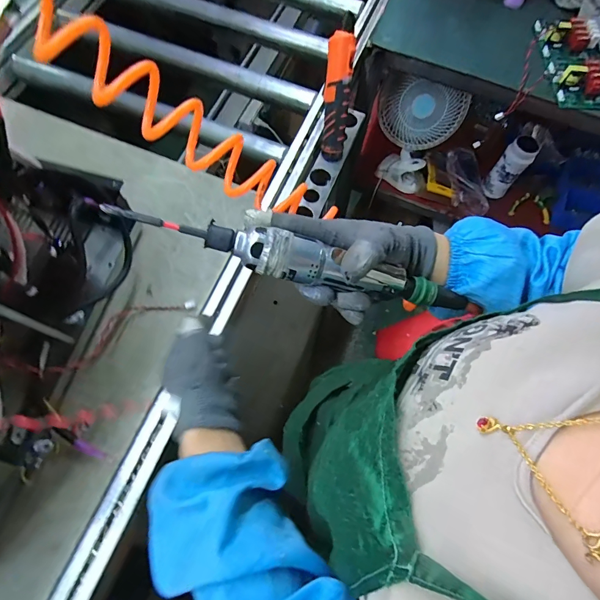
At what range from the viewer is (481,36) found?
74.1 centimetres

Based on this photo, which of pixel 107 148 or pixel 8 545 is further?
pixel 107 148

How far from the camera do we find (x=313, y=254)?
0.326m

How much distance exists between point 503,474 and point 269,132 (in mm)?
994

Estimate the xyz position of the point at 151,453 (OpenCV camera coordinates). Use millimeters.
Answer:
(-203, 209, 503)

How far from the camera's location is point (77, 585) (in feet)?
1.470

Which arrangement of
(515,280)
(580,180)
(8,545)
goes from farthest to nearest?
1. (580,180)
2. (8,545)
3. (515,280)

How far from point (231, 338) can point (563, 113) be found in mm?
1015

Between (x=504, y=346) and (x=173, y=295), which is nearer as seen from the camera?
(x=504, y=346)

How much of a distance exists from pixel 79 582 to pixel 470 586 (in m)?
0.500

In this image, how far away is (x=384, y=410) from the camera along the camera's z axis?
250 mm

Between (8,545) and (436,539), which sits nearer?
(436,539)

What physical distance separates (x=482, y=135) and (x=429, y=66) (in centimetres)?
51.3

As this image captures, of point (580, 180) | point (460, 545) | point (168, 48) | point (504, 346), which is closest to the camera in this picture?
point (460, 545)

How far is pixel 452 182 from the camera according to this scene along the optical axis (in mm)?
1030

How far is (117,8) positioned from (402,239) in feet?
3.046

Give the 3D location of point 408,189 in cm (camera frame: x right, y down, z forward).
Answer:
(31.7, -32.3, 108.0)

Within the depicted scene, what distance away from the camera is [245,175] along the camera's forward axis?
728mm

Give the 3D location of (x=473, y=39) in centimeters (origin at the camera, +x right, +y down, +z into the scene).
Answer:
(34.6, -52.0, 73.7)

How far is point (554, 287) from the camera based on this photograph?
1.151ft

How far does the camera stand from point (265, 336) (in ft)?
4.121

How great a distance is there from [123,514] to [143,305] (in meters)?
0.279

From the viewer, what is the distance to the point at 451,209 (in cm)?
106.9
